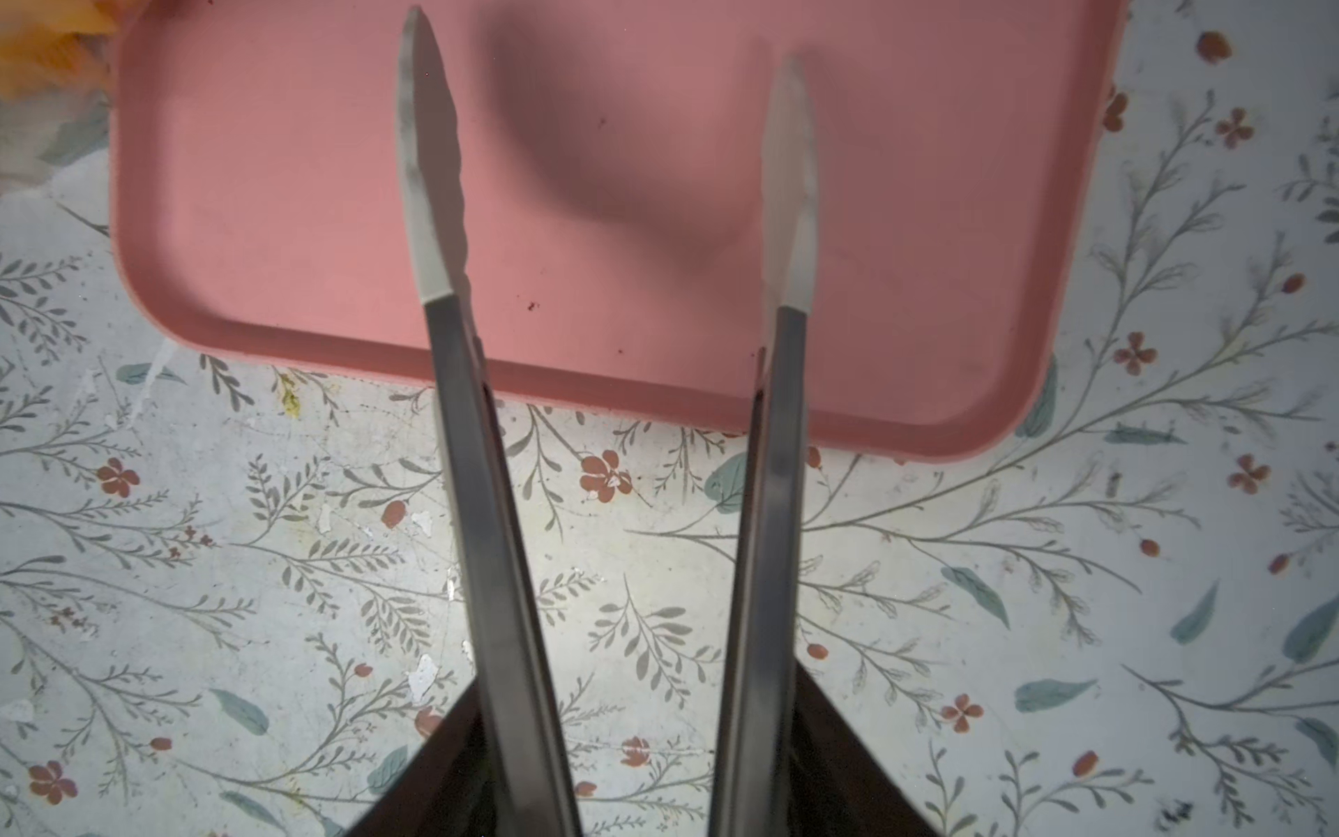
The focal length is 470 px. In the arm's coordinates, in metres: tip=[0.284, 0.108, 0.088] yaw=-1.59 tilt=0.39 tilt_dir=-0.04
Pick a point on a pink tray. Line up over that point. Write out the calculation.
Pink tray: at (611, 97)
Where the gripper would land: (650, 541)
Error right in the image ≈ -0.015 m
Error up in the image ≈ 0.141 m
Image right, in the arm's axes = (cos(yaw), sin(yaw)) = (cos(-1.59), sin(-1.59)) = (-0.019, -1.000)
Image up, in the arm's axes = (-sin(yaw), cos(yaw)) = (1.000, -0.019)
Move = error right × image right + error up × image up = -0.015 × (-0.019, -1.000) + 0.141 × (1.000, -0.019) = (0.141, 0.012) m
Target = tip + move = (0.284, 0.108) + (0.141, 0.012) = (0.425, 0.120) m
Distance to move = √(0.141² + 0.012²) = 0.142 m
Lined up to begin with (within 0.02 m)? 0.142 ≥ 0.02, so no
